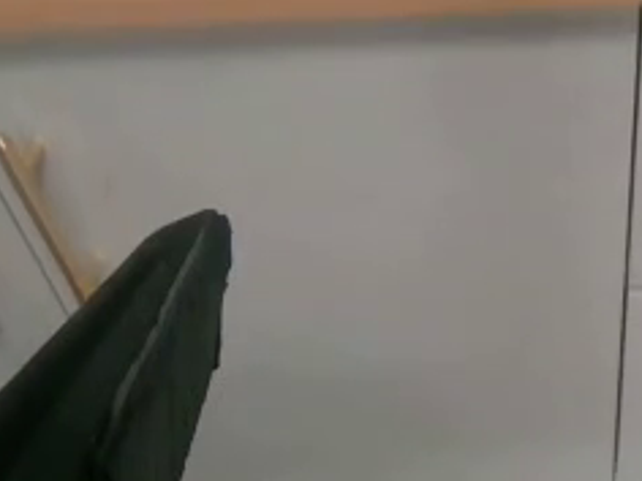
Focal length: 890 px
depth of point (x=360, y=351): 617 mm
3D distance between point (x=452, y=207) and point (x=360, y=351): 149 mm
camera-to-point (x=210, y=107) distance: 492 mm
more distant: point (x=461, y=218) or point (x=327, y=4): Point (x=461, y=218)
